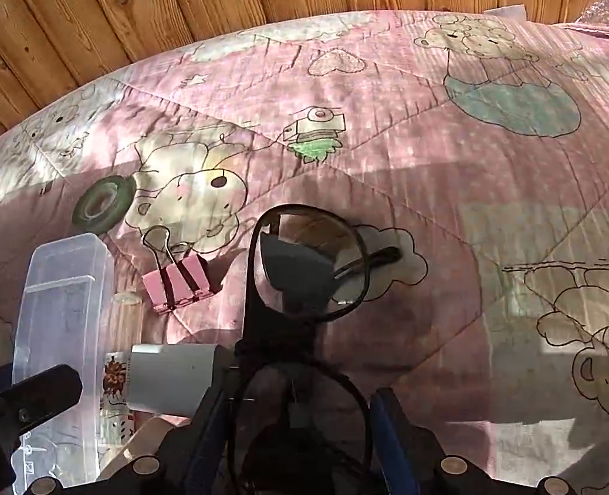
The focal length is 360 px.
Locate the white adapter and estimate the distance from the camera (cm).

x=176, y=381, 13.0 cm

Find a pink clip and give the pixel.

x=178, y=283

